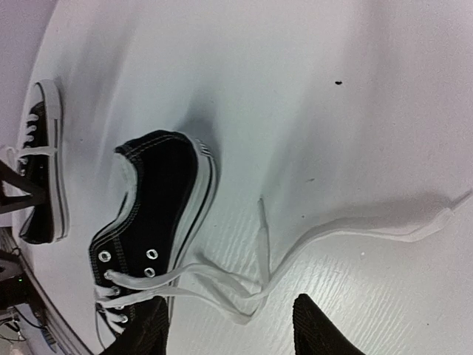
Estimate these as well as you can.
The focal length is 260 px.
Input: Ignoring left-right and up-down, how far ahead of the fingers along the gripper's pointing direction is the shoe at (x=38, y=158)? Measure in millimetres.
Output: 207 mm
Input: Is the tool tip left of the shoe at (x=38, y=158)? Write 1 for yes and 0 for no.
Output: 0
